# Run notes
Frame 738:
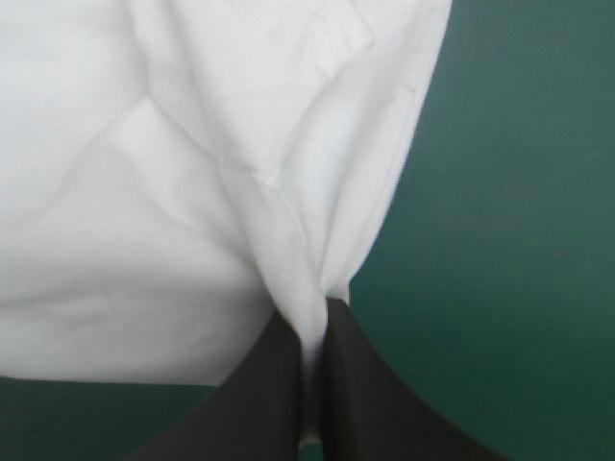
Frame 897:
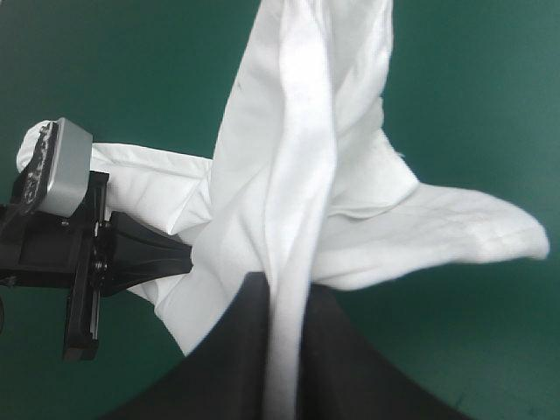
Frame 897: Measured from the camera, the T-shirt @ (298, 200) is 4.5 inches away.
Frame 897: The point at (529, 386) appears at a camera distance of 9.2 inches.
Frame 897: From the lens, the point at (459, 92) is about 11.1 inches away.
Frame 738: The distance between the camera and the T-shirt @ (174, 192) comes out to 6.0 inches.
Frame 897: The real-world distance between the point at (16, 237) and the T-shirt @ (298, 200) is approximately 9.7 inches.
